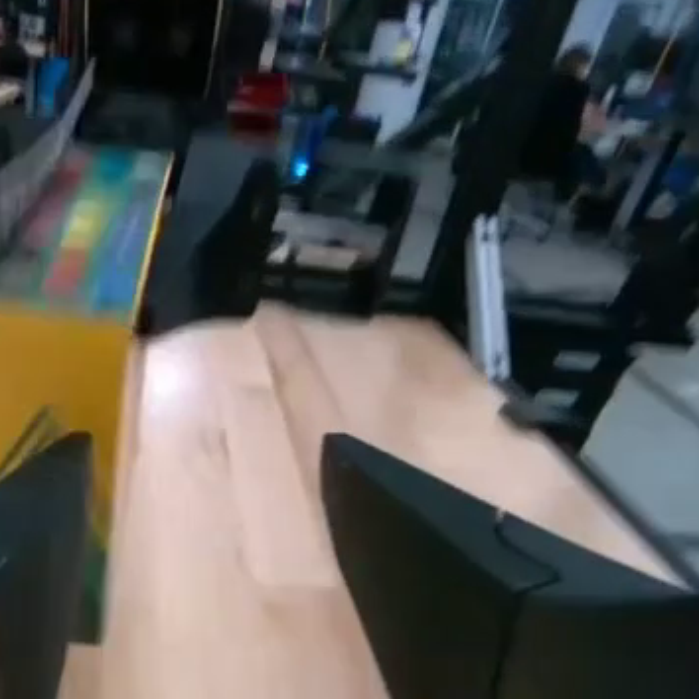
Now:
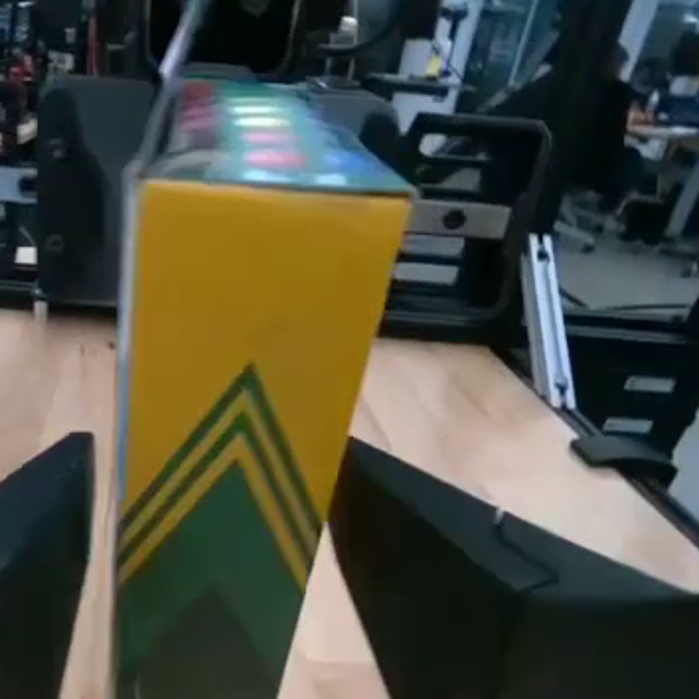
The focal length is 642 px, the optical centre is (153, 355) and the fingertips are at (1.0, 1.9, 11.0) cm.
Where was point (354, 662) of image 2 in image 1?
[301, 585]
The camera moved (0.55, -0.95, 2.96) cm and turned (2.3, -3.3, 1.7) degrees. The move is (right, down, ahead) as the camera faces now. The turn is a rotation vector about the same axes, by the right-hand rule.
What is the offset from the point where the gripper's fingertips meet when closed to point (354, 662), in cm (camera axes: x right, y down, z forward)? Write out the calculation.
In image 1: (301, 585)
Lens distortion: small
Without the rotation = (301, 585) rotated by (-2.3, 3.3, -1.7) degrees = (351, 613)
Disparity in y = 613 - 662 = -49 px
Pixels from centre = 613 - 355 = 258 px
Depth = (focal length * move down - pixels from centre * move ahead) / disparity = (642 * (-0.95) - 258 * 2.96) / (-49) = (-609.9 - 763.68) / (-49) = -1373.58 / (-49) = 28.0 cm
Right of the camera ~ 8.9 cm
Down from the camera ~ 13.5 cm
From the fingertips = (right, down, depth) - fingertips = (8.9, 13.5, 28.0) - (1.0, 1.9, 11.0) = (7.9, 11.6, 17.0) cm
If I closed now, would that point be between the fingertips? no
